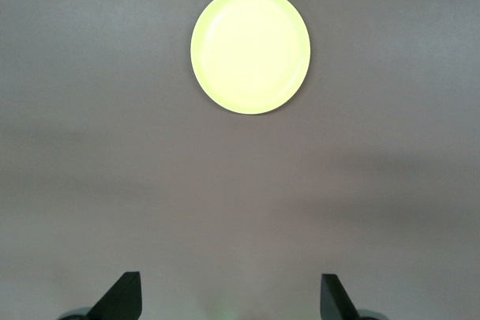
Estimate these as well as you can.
Projected onto the approach axis, the distance from the fingertips to the yellow plate near <249, 40> comes to 34.3 centimeters.
Aligning the fingers with the yellow plate near <249, 40>, as seen in the wrist camera, takes a vertical move of 22.5 centimeters up.
Laterally, the yellow plate near <249, 40> lies away from the gripper tips by 0.7 centimeters to the right.
